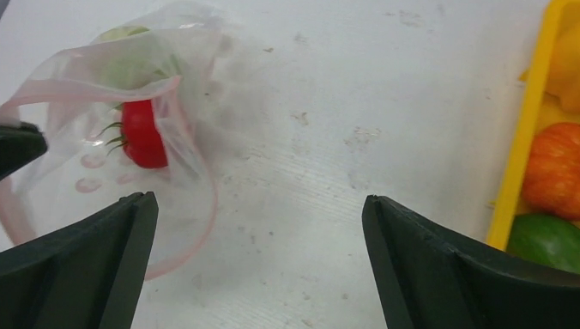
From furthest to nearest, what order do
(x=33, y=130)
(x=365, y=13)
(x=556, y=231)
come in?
(x=365, y=13), (x=556, y=231), (x=33, y=130)

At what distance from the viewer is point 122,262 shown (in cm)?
11.3

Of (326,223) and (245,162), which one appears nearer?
(326,223)

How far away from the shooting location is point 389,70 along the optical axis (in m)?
0.404

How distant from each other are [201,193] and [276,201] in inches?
3.39

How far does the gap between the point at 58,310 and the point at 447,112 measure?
0.379m

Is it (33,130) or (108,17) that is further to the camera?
(108,17)

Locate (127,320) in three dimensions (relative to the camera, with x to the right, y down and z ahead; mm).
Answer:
(-53, 51, 118)

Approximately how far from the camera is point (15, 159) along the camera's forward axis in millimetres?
188

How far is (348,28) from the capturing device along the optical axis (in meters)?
0.424

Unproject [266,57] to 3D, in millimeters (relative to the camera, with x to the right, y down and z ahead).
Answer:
(-28, -127, 438)

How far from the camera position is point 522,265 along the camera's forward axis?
81 mm

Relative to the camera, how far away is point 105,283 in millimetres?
100

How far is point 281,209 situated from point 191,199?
10.3 centimetres

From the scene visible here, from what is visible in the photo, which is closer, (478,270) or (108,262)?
(478,270)

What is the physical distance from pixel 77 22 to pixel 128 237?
522mm

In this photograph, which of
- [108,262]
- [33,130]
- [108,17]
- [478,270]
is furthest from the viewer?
[108,17]

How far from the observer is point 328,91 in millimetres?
413

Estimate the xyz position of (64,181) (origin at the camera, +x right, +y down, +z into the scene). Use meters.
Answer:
(-0.285, 0.022, 0.452)

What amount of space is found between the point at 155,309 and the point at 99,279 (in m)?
0.340

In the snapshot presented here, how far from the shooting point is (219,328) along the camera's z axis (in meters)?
0.380

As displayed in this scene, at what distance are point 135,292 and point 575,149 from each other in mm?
331

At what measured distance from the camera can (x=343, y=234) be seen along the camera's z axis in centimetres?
37.7
